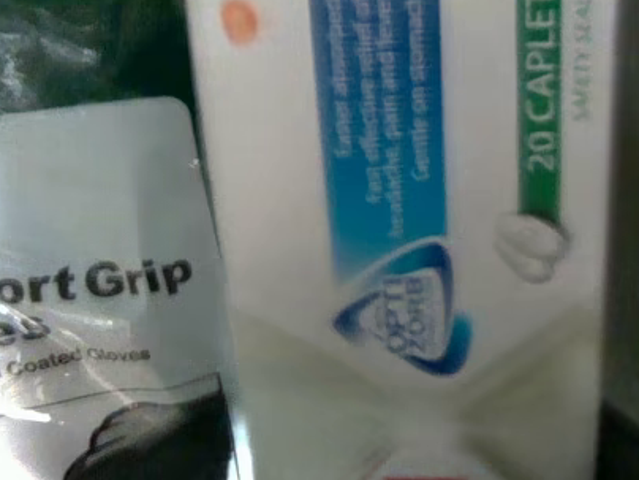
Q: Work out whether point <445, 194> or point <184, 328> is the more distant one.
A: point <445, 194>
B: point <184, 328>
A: B
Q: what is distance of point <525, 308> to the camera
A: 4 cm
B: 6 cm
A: B
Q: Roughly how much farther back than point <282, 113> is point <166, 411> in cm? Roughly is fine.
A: 3 cm.
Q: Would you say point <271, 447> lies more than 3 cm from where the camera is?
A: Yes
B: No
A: A
